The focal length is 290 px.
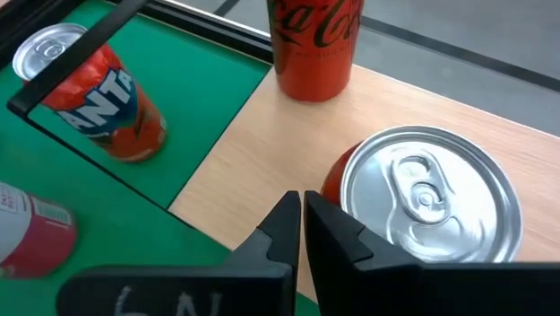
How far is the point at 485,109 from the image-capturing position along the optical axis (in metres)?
1.22

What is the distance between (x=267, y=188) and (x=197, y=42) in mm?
235

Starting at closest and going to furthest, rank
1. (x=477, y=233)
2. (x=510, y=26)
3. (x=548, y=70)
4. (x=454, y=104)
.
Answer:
(x=477, y=233)
(x=454, y=104)
(x=548, y=70)
(x=510, y=26)

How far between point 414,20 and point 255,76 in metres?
1.48

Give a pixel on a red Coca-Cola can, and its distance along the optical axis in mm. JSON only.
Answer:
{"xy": [313, 41], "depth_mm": 189}

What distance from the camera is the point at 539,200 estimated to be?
20.8cm

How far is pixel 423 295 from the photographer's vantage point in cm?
3.6

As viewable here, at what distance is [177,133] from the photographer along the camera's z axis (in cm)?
30.7

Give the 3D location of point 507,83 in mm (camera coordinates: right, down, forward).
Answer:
(1003, -329, 1273)

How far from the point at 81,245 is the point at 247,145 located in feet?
0.59

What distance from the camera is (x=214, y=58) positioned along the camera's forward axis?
34.9cm

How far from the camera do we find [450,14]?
147.4cm

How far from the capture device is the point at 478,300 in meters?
0.04

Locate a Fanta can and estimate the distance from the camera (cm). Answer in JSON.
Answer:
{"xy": [92, 86], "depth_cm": 20.3}

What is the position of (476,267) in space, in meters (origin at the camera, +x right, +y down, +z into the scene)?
(0.024, 0.014, 0.036)

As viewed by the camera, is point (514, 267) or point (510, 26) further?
point (510, 26)

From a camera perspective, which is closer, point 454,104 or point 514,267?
point 514,267

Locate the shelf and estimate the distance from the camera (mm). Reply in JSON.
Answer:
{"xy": [254, 150], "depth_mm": 242}

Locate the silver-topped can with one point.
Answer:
[339,190]

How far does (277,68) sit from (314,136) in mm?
63

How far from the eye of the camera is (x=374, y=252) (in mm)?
62
